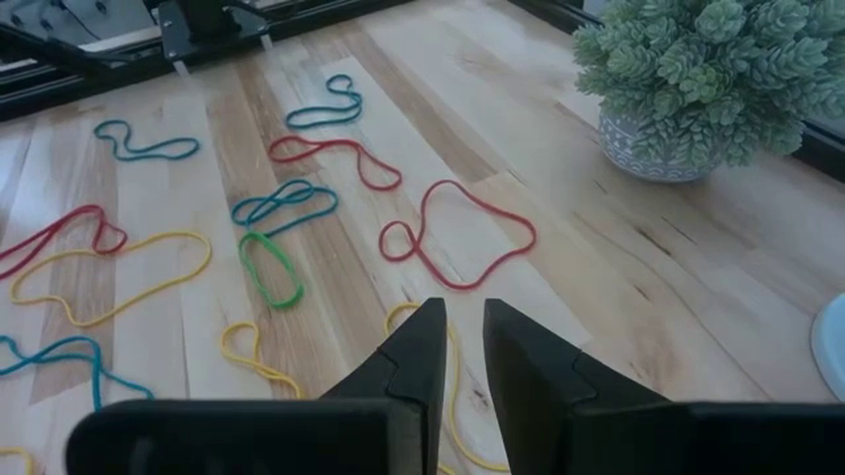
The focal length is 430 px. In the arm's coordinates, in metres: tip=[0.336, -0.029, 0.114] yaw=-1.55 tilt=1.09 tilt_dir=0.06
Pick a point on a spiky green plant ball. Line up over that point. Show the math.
Spiky green plant ball: at (720, 67)
Spot straight below the gripper: (468, 458)
Offset right in the image ≈ 0.144 m
Offset up in the image ≈ 0.158 m
Image right, in the arm's axes = (cos(yaw), sin(yaw)) = (cos(-1.55), sin(-1.55)) = (0.021, -1.000)
Image up, in the arm's axes = (-sin(yaw), cos(yaw)) = (1.000, 0.021)
Move = offset right * image right + offset up * image up = 0.144 * (0.021, -1.000) + 0.158 * (1.000, 0.021) = (0.161, -0.141) m
New position = tip + move = (0.336, -0.029) + (0.161, -0.141) = (0.497, -0.170) m
Distance to move = sqrt(0.161^2 + (-0.141)^2) = 0.214 m
Lined up before the move (within 0.02 m)? 0.214 >= 0.02, so no
